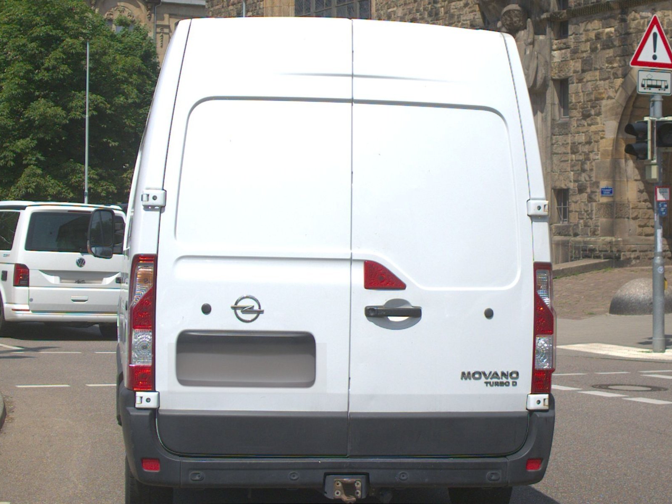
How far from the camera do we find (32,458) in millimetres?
9249

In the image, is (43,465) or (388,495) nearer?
(388,495)

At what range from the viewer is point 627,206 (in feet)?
111

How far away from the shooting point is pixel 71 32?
173 feet

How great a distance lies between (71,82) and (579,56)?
2391cm

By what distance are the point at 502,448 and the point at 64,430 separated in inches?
198

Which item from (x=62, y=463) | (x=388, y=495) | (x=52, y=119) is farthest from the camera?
(x=52, y=119)

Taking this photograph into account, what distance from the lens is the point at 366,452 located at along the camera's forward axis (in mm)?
6258

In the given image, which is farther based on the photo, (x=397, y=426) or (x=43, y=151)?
(x=43, y=151)

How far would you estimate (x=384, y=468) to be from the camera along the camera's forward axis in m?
6.21

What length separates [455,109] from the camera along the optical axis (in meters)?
6.40

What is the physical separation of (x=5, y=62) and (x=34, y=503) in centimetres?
4858

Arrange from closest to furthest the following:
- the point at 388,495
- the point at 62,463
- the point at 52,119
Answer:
the point at 388,495 → the point at 62,463 → the point at 52,119

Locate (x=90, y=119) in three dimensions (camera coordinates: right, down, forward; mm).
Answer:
(-9172, -4895, 53547)

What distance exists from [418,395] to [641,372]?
37.1 feet

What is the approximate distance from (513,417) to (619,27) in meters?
29.0

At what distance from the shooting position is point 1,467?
932 cm

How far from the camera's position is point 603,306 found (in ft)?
92.1

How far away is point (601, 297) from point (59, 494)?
2255 cm

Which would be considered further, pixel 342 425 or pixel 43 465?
pixel 43 465

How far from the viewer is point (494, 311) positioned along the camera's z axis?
20.9ft

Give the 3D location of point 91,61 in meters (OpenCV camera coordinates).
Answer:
(-9.18, -7.08, 53.81)

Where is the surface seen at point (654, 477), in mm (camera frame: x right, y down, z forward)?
(2035, 1432, 9235)
